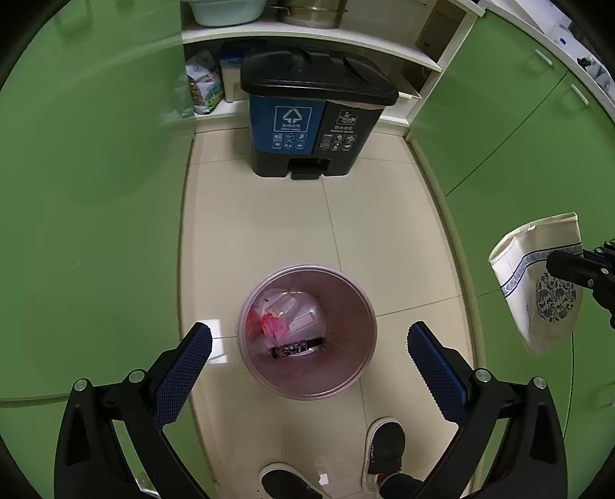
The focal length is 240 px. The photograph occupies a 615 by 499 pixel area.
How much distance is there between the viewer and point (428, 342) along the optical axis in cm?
8.8

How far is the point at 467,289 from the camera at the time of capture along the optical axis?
0.72 meters

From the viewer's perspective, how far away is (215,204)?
0.70 meters

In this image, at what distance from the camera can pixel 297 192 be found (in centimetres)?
76.1

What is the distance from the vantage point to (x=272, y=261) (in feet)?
2.20

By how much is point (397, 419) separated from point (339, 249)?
57.1 centimetres

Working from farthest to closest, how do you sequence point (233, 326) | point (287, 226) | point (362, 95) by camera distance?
point (287, 226) > point (233, 326) > point (362, 95)

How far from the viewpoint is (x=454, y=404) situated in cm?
6.0

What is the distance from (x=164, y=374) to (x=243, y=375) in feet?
1.86

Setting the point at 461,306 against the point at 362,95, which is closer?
the point at 362,95

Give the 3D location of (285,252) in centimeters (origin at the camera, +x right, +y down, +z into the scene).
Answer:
(-6.9, -2.4, 68.6)

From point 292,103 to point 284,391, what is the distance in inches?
23.38

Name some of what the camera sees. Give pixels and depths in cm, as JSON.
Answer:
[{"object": "pink bin", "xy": [307, 384], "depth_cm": 36.7}]

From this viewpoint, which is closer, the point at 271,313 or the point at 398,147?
the point at 271,313

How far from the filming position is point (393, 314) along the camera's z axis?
2.226 ft

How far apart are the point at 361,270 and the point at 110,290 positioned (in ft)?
2.10

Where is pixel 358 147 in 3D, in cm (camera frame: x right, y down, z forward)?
(15.5, -35.9, 68.0)

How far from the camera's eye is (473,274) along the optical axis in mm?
686
